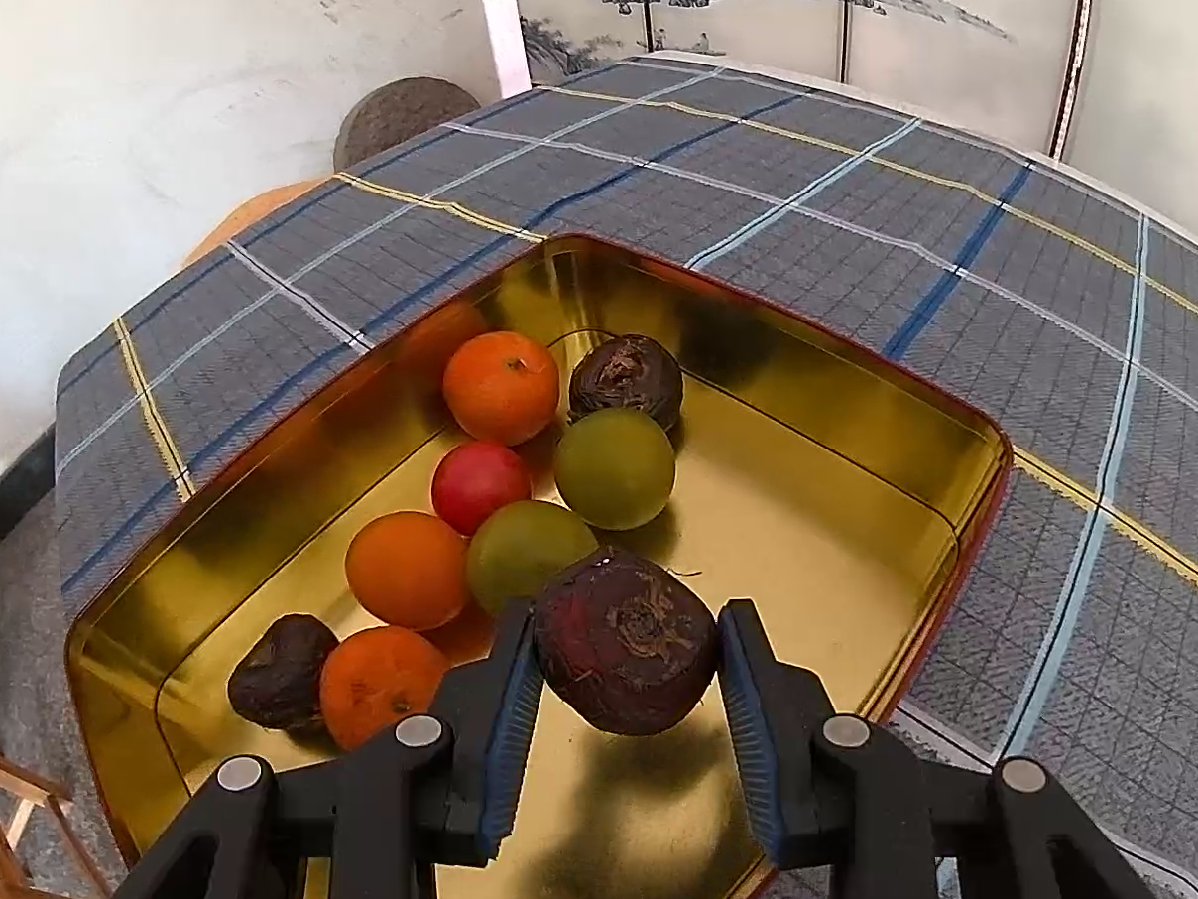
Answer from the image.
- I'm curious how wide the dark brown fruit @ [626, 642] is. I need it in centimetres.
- 3.5cm
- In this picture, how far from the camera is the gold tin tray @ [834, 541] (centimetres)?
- 18.1cm
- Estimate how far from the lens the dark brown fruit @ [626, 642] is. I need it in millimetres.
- 101mm
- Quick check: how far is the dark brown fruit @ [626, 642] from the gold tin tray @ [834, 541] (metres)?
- 0.102m
